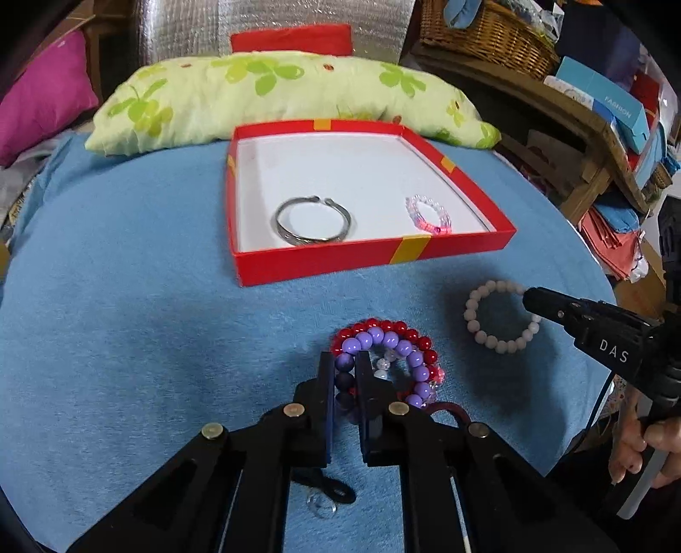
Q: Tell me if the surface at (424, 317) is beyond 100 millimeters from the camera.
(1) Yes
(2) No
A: (1) Yes
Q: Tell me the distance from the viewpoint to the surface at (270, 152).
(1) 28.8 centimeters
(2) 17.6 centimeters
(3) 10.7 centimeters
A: (1) 28.8 centimeters
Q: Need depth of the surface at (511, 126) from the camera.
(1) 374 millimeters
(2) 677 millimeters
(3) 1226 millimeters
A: (2) 677 millimeters
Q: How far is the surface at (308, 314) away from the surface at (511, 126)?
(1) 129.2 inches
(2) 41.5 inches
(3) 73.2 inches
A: (2) 41.5 inches
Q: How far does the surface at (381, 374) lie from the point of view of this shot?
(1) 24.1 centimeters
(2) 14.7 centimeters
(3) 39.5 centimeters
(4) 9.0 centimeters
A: (2) 14.7 centimeters
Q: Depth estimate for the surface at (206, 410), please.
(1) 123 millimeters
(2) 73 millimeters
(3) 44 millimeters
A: (1) 123 millimeters
